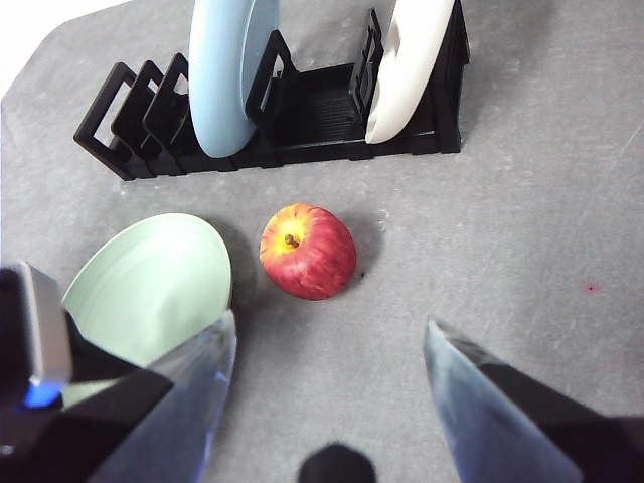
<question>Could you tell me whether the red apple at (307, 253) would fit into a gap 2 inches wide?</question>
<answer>no</answer>
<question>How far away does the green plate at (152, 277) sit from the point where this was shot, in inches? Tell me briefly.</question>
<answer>17.9 inches or so.</answer>
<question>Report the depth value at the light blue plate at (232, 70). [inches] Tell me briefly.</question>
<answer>13.9 inches or so.</answer>
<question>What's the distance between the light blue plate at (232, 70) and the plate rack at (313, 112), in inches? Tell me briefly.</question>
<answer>Approximately 5.2 inches.</answer>
